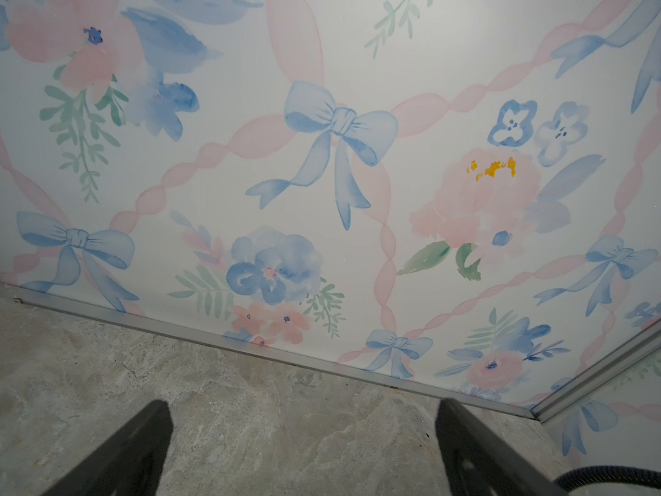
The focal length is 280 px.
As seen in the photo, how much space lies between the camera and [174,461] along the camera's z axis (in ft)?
1.005

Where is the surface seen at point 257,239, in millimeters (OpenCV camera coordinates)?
(-110, -11, 405)

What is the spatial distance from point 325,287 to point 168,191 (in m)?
0.273

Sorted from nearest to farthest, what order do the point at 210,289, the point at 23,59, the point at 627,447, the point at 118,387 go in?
the point at 23,59 < the point at 118,387 < the point at 210,289 < the point at 627,447

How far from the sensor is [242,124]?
326 millimetres

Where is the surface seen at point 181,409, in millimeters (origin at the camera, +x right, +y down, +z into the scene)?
(-200, 203, 350)

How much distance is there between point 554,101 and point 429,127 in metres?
0.159

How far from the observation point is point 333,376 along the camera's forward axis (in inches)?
20.39

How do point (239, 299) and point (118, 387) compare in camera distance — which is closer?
point (118, 387)

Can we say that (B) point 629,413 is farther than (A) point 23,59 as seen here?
Yes

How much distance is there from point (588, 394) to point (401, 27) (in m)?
0.873

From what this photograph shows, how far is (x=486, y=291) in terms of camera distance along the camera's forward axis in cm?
53.7

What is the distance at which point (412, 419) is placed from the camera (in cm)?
53.4

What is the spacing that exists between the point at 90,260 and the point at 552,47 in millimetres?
652

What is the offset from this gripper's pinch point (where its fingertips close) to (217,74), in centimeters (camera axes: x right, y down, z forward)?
(-11.6, -23.0, 20.3)

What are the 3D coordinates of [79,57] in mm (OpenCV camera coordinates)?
(-259, -185, 266)

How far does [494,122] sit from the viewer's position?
382 millimetres

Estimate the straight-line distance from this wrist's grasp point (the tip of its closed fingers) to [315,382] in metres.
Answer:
0.432

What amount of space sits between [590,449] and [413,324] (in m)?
0.551

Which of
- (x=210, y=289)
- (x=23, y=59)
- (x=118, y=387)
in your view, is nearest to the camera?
(x=23, y=59)

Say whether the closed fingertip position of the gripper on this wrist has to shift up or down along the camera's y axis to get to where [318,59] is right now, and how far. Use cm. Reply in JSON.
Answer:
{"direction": "up", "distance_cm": 24.6}

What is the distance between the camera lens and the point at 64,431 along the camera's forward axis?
0.905 feet

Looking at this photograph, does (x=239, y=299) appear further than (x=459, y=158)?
Yes

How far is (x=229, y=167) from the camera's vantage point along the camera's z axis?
347 mm

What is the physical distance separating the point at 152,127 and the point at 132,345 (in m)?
0.287

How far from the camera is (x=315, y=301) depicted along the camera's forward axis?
19.03 inches

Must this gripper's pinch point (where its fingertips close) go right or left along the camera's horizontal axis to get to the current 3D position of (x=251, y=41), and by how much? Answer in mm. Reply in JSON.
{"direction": "left", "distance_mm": 76}
